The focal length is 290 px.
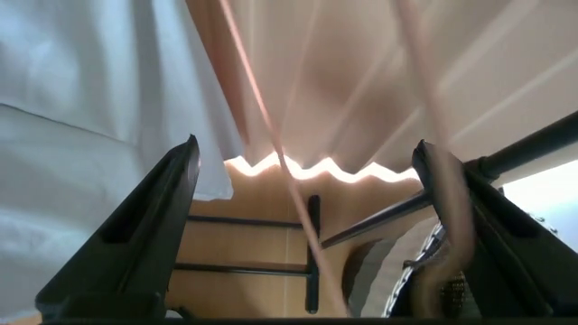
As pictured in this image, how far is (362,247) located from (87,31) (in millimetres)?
949

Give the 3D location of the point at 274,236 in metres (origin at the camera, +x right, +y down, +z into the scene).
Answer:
(-0.045, 0.238, 0.954)

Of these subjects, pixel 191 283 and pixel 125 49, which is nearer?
pixel 125 49

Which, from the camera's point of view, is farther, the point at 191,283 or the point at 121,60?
the point at 191,283

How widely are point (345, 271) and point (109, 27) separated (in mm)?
943

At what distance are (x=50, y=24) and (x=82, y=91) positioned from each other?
0.06m

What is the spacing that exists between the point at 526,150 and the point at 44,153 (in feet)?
1.38

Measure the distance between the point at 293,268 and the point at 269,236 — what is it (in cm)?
12.9

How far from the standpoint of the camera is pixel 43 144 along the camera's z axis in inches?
10.25

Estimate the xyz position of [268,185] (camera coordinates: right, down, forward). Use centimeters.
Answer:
(-6.5, 7.6, 99.9)

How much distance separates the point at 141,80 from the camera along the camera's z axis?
0.947 feet

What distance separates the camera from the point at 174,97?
1.120ft

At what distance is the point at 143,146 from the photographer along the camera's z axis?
36.3cm

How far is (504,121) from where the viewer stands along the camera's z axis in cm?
75.9

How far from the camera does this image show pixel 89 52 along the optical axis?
227mm

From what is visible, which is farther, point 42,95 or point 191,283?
point 191,283

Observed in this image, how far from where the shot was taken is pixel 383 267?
0.74 m

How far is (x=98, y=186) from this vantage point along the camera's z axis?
0.35m

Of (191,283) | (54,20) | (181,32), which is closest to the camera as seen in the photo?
(54,20)

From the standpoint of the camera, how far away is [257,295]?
2.971 ft

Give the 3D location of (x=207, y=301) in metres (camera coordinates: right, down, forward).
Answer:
(-0.243, 0.419, 0.877)

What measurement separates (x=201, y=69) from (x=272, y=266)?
73.9 centimetres

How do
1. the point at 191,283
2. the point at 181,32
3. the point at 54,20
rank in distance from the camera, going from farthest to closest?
the point at 191,283 > the point at 181,32 > the point at 54,20
